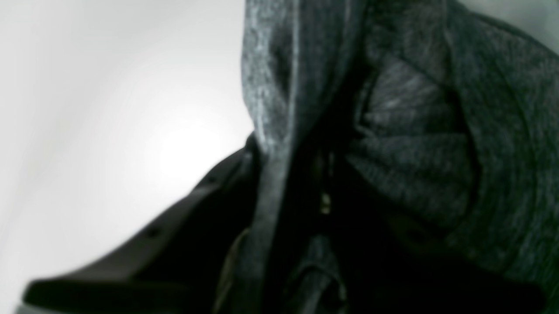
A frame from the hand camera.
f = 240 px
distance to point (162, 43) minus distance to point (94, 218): -31 millimeters
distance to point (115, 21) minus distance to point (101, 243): -37 millimeters
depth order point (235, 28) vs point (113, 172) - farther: point (113, 172)
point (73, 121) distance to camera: 133 millimeters
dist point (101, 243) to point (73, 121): 79 millimeters
